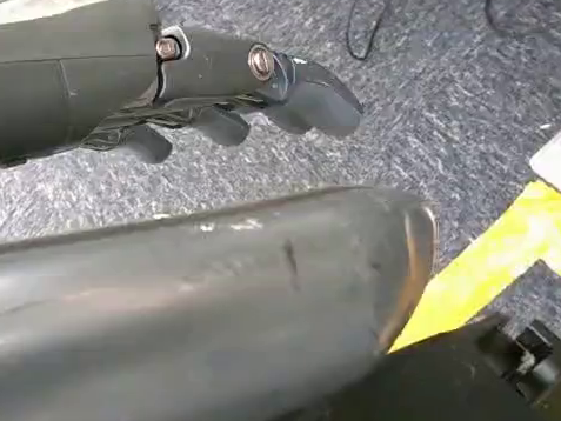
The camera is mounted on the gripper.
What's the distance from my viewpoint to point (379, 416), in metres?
About 0.119 metres
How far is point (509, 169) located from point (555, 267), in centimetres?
About 11.3 centimetres
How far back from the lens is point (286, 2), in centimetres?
About 75.7 centimetres
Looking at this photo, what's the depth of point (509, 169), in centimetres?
About 57.4 centimetres
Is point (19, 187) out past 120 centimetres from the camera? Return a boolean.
False
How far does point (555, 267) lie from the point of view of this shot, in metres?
About 0.537 metres
